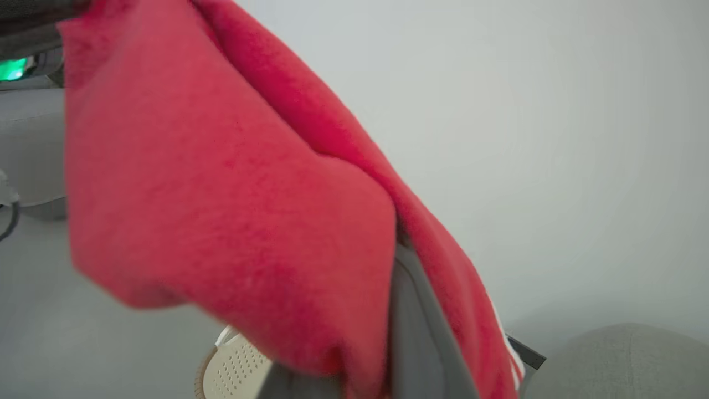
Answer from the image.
Q: Estimate the distance between the camera and the spot at pixel (419, 127). I need it in m. Digits only.
A: 0.549
Q: Of the two, the spot at pixel (401, 90) and the spot at pixel (442, 24), which one is farther back?
A: spot at pixel (401, 90)
Q: Find the distance between the spot at pixel (555, 156) and the camera. I need it in m. Digits only.
A: 0.408
Q: I'm wondering how far the spot at pixel (401, 90) is from the spot at pixel (603, 140). I need it in m. Digits only.
A: 0.340
Q: What is the distance between the camera and the spot at pixel (642, 208), in m? Digits only.
A: 0.357
Q: What depth does the camera see the spot at pixel (603, 140) at, in m? Digits only.
A: 0.363
Q: What's the depth to the spot at pixel (490, 211), in m? Digits only.
A: 0.506
